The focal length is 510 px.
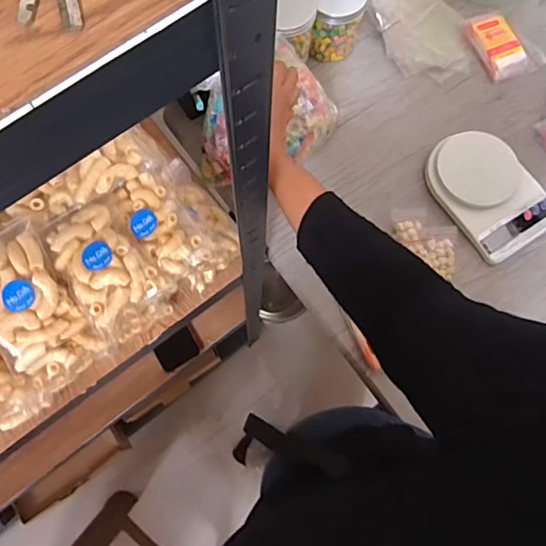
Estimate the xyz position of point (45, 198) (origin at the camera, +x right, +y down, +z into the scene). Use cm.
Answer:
(-24.2, -8.2, 51.2)

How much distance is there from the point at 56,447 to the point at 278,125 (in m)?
0.738

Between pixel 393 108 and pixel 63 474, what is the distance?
1022 mm

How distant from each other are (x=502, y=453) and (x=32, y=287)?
16.36 inches

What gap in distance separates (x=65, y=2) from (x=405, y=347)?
0.369m

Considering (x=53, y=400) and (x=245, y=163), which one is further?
(x=53, y=400)

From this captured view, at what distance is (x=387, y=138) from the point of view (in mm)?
773

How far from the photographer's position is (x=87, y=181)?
1.624 feet

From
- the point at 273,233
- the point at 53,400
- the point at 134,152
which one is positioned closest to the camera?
the point at 134,152

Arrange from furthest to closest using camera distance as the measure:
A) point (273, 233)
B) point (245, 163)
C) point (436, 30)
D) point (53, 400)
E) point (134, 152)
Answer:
1. point (436, 30)
2. point (273, 233)
3. point (53, 400)
4. point (134, 152)
5. point (245, 163)

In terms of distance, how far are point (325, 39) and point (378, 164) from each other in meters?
0.211

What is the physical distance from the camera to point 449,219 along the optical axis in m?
0.739

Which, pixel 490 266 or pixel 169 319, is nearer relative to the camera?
pixel 169 319

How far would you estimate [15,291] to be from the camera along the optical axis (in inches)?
18.54

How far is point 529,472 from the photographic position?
1.143 ft

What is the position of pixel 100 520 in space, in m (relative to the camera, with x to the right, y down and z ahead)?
(-0.395, 0.548, 1.163)

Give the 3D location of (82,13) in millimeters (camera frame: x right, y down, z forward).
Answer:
(-72, -98, 177)

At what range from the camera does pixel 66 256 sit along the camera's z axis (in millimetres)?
488

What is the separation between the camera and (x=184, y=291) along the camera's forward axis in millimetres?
610

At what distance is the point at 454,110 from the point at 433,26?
0.148m

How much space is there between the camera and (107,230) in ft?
1.634

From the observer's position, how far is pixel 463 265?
73.5cm

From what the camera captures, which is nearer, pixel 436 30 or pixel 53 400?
pixel 53 400
